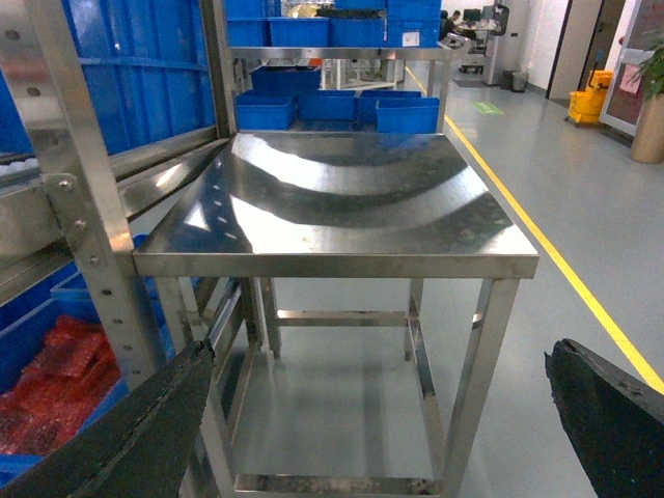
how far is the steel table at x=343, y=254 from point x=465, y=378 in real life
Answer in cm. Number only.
32.5
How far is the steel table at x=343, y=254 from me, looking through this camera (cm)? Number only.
54.9
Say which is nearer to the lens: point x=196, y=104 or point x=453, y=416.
point x=453, y=416
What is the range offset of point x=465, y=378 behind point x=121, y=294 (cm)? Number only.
16.2
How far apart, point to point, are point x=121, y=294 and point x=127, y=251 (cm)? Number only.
5.5
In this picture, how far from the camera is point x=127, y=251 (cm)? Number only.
53.3
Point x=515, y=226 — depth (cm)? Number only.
60.6
